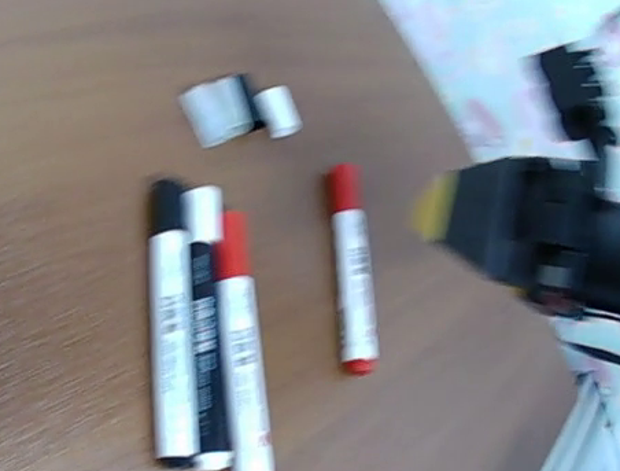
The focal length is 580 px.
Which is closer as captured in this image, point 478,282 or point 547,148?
point 478,282

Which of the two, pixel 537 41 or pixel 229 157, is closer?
pixel 229 157

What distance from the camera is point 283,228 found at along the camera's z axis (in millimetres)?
351

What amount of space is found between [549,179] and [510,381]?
0.262m

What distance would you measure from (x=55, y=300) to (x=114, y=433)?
6.5cm

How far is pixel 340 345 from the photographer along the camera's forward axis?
13.53 inches

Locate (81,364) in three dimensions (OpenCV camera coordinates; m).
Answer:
(-0.099, 0.055, 0.234)

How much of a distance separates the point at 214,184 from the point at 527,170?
17.2 cm

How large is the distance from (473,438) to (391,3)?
519 mm

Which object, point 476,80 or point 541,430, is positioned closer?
point 541,430

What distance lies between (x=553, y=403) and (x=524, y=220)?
12.76 inches

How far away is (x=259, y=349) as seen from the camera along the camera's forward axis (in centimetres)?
30.2

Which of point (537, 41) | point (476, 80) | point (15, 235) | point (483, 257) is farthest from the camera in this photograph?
point (476, 80)

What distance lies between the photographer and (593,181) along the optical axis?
25.7 cm

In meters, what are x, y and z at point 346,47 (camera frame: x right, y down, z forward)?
(0.034, -0.169, 0.499)

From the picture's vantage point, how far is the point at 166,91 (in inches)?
13.11

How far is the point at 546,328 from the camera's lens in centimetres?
55.2

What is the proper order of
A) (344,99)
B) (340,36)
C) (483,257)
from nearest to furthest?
1. (483,257)
2. (344,99)
3. (340,36)

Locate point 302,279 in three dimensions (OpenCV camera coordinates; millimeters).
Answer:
(-5, 26, 345)

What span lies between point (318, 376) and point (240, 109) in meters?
0.168

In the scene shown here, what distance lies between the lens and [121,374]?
0.245 metres

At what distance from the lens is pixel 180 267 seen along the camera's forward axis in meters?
0.274

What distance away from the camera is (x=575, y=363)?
2.043ft
